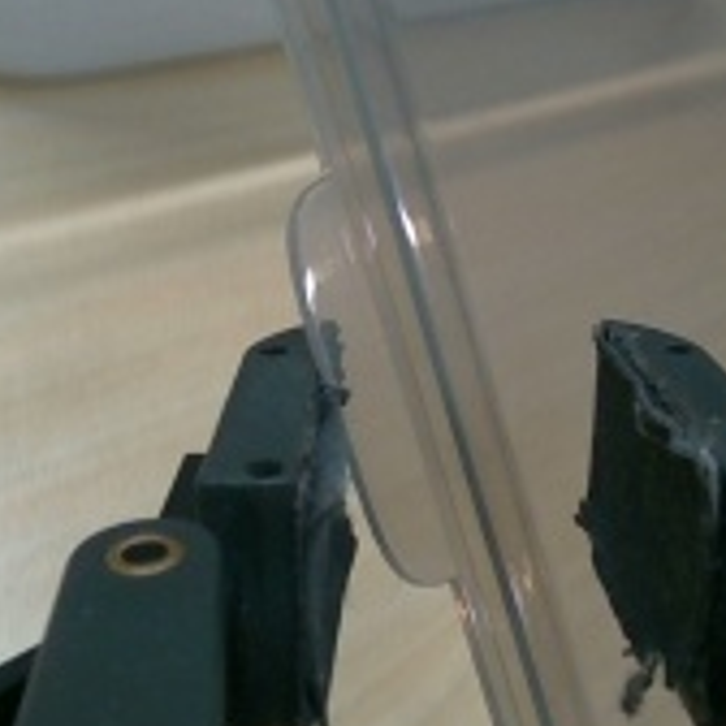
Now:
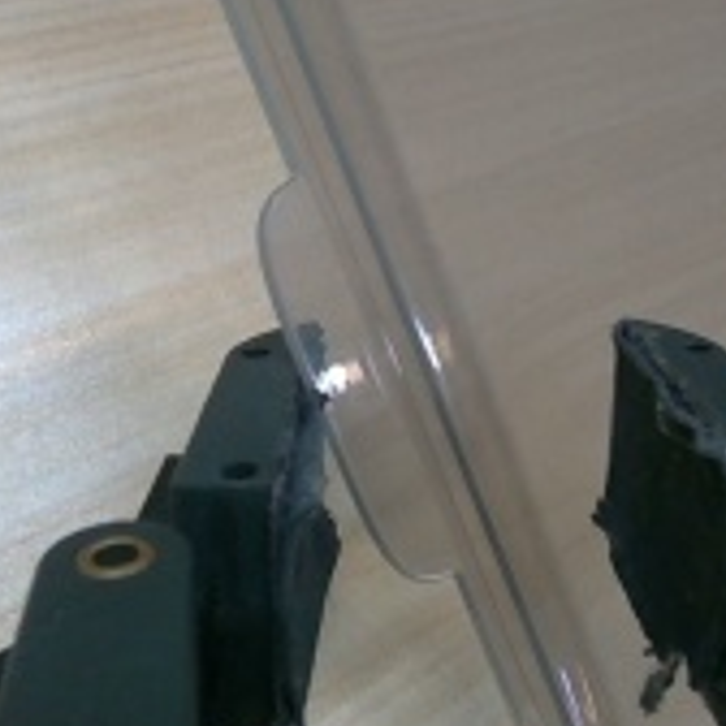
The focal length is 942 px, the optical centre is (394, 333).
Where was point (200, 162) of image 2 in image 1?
hidden
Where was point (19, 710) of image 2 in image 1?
on the gripper
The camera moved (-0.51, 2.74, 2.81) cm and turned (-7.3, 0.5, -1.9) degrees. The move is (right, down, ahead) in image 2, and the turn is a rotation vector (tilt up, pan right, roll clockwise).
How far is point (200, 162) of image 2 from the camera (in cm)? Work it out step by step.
Match in image 1: hidden, so can't triangulate
Depth: about 13.7 cm
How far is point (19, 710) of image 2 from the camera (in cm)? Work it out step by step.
Match in image 1: it moves with the camera, so can't triangulate
Depth: about 5.3 cm
